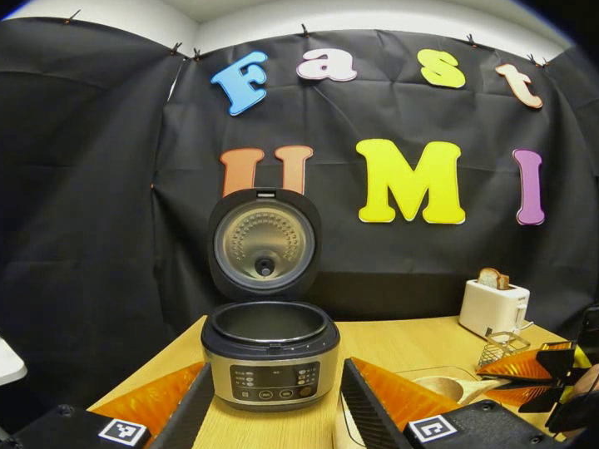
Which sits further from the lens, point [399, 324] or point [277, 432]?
point [399, 324]

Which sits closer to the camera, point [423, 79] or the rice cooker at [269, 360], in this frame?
rice cooker at [269, 360]

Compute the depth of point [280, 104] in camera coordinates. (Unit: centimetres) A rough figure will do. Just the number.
86

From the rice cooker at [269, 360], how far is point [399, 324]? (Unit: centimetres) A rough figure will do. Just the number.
57

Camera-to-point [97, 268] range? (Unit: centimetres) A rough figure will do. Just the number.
66

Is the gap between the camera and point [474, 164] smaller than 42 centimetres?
No.

